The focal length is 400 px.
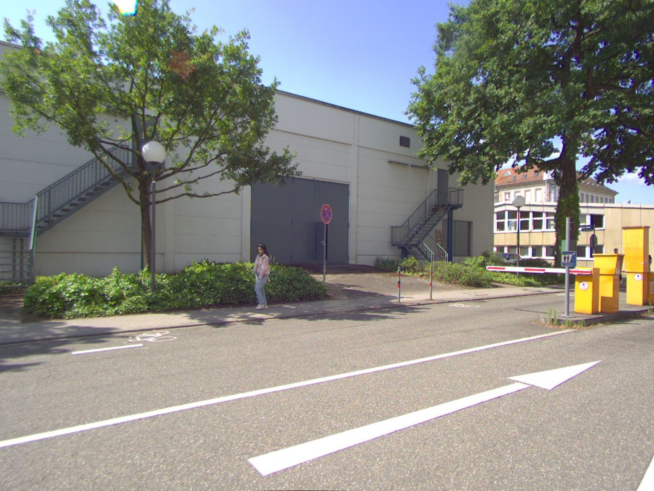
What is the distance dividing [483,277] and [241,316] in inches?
471

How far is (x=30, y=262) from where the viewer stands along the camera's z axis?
43.6 feet

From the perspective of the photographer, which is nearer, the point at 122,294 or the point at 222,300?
the point at 122,294

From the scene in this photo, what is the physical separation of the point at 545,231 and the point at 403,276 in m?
27.9

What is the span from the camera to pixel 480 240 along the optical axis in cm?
2843

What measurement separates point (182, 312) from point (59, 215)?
7283 mm

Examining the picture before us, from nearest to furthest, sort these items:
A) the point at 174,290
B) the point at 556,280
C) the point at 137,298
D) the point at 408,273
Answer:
the point at 137,298 → the point at 174,290 → the point at 408,273 → the point at 556,280

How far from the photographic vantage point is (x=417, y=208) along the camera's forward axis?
24998 mm

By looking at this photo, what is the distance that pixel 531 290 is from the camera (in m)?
15.7

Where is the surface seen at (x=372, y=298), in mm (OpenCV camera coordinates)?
(1371, 1511, 12183)

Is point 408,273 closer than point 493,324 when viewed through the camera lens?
No

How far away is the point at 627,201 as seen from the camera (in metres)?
33.7

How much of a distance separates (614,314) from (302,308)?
7.29 meters

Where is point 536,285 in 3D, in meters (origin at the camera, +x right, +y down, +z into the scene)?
(8.81, 1.61, 17.43)

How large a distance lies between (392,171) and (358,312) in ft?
50.1

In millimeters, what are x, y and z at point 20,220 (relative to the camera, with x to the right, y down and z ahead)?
(-10462, -815, 13194)

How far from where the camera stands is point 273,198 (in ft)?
62.8

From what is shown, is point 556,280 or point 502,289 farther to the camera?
point 556,280

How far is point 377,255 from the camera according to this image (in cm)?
2288

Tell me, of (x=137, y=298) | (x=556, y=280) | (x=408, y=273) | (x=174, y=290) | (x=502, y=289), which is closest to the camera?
(x=137, y=298)

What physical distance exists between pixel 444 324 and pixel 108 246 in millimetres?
12560

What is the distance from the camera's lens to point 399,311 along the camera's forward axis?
10.1m

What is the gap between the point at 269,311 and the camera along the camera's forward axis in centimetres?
950
